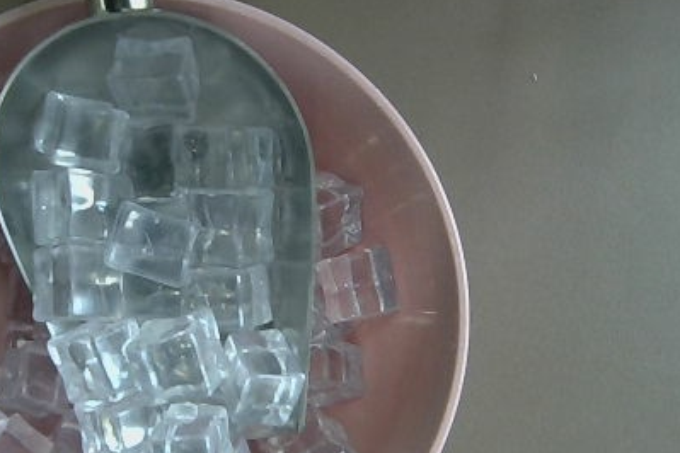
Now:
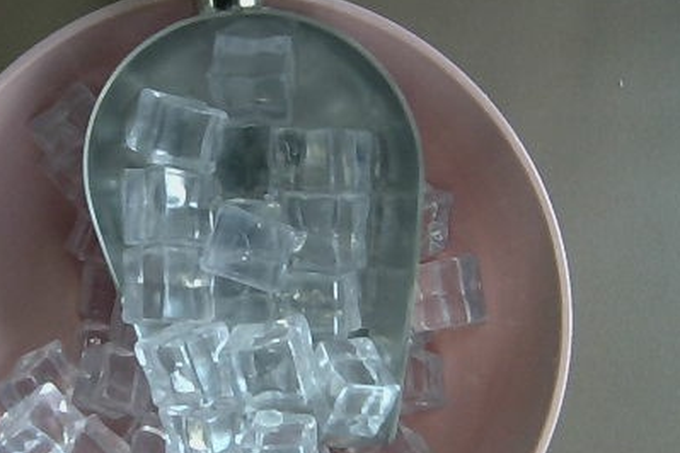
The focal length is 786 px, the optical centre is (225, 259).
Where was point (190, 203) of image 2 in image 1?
[98, 203]
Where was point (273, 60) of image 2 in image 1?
[174, 61]
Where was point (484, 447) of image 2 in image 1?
[396, 433]
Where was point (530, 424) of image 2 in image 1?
[434, 409]
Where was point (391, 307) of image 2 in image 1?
[295, 299]
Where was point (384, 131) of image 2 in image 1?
[280, 129]
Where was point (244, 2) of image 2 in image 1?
[135, 4]
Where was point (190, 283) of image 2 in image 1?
[100, 281]
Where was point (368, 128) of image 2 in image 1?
[269, 125]
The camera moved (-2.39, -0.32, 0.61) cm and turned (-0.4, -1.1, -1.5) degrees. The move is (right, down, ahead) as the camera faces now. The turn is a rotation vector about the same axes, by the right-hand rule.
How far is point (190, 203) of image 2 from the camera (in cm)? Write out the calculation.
Match in image 1: (98, 203)
Lens distortion: small
Corrected for the turn = (98, 203) rotated by (0.4, 1.1, 1.5) degrees = (115, 195)
Shift in x = 115 - 190 = -75 px
Pixels from centre = 115 - 225 = -110 px
Depth = (focal length * move right - pixels from centre * move ahead) / shift = (786 * (-2.39) - (-110) * 0.61) / (-75) = (-1878.54 - (-67.1)) / (-75) = -1811.44 / (-75) = 24.2 cm
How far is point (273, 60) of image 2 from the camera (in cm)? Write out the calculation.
Match in image 1: (174, 61)
Lens distortion: small
Corrected for the turn = (174, 61) rotated by (0.4, 1.1, 1.5) degrees = (194, 54)
Shift in x = 194 - 273 = -79 px
Pixels from centre = 194 - 225 = -31 px
Depth = (focal length * move right - pixels from centre * move ahead) / shift = (786 * (-2.39) - (-31) * 0.61) / (-79) = (-1878.54 - (-18.91)) / (-79) = -1859.63 / (-79) = 23.5 cm
